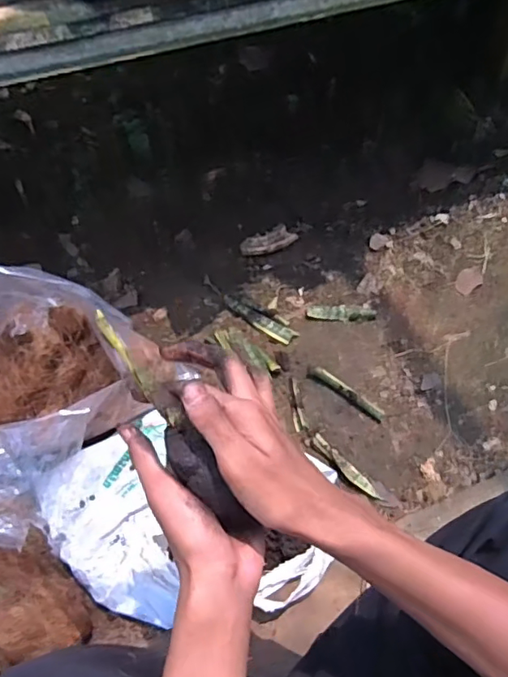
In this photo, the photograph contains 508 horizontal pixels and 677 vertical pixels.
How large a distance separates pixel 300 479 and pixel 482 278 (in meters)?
0.841

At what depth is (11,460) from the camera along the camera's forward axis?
25.54 inches

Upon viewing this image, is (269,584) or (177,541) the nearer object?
(177,541)

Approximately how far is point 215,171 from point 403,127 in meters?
0.503

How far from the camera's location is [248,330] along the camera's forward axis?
1.005 m

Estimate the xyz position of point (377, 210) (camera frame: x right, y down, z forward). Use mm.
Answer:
(278, -260, 1290)

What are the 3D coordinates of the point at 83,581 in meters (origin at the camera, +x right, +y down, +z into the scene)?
(-0.222, 0.318, 0.679)

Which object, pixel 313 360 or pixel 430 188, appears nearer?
pixel 313 360

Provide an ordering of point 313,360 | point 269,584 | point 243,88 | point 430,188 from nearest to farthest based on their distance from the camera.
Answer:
point 269,584 < point 313,360 < point 430,188 < point 243,88

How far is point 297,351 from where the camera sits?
955 mm

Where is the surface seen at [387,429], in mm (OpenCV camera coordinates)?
(213, 147, 846)

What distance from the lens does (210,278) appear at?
3.642ft

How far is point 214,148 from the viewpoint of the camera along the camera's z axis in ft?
4.488

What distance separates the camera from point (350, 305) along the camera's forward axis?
1.026 meters

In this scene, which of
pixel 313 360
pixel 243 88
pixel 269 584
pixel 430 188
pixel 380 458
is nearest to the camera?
pixel 269 584

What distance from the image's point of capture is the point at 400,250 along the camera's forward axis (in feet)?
3.683

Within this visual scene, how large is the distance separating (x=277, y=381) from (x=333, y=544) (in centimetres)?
57.6

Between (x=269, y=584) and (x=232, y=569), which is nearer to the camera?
(x=232, y=569)

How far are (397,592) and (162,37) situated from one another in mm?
743

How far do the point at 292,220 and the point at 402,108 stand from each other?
465mm

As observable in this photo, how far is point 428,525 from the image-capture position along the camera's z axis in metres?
0.711

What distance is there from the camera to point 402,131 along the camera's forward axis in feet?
4.877

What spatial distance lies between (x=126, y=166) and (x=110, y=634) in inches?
40.16
